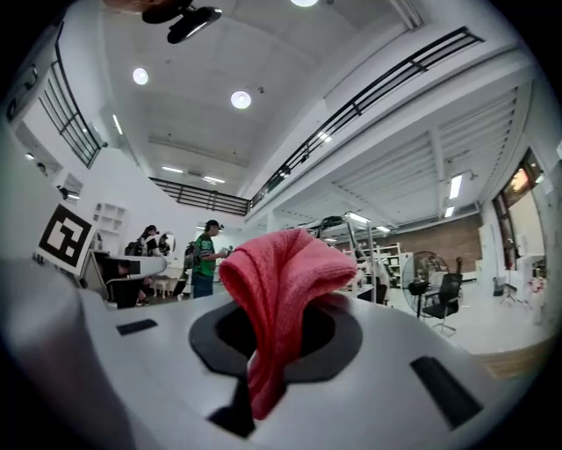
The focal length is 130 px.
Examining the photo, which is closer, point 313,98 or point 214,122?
point 313,98

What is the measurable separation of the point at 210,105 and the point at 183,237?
14.333 ft

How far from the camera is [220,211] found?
5.208 m

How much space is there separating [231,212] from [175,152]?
424.3 cm

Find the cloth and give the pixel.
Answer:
(283,264)

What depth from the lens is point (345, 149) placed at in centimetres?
163.2

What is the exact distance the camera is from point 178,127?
387.6 centimetres

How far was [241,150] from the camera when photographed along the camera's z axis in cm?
550.7

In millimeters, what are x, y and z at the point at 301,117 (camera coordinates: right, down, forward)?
(621, -2988, 3286)

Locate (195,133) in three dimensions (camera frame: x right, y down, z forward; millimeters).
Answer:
(-3521, -3568, 4338)

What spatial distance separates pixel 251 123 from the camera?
4.179 metres

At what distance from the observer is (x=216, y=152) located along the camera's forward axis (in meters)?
5.548

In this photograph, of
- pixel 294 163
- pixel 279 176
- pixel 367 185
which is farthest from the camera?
pixel 279 176

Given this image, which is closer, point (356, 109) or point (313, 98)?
point (356, 109)

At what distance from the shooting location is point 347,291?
1440 millimetres

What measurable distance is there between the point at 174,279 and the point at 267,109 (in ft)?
18.358

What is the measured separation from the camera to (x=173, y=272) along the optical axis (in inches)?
91.97

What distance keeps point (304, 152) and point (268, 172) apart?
3.195 m
